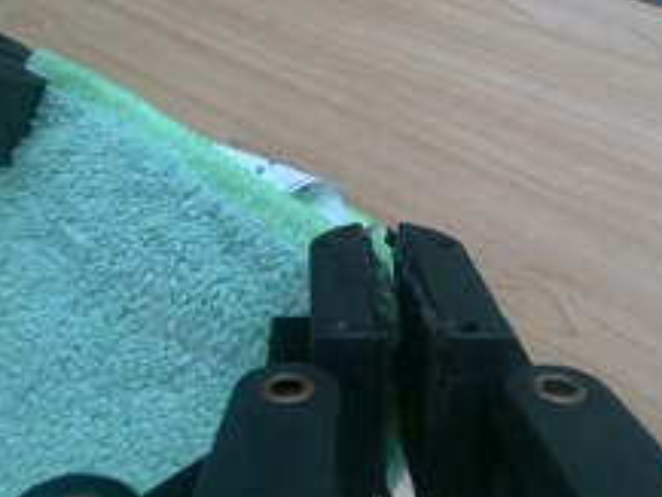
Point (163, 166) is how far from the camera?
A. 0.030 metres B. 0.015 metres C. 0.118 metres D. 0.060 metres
C. 0.118 metres

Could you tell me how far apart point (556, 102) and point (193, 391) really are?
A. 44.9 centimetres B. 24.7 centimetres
B. 24.7 centimetres

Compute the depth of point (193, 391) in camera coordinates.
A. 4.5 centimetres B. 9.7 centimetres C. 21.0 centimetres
B. 9.7 centimetres

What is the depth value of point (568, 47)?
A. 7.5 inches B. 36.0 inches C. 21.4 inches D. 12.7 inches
D. 12.7 inches

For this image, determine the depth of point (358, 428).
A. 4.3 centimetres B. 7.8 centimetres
B. 7.8 centimetres

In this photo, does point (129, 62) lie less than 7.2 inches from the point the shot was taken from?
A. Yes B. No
B. No

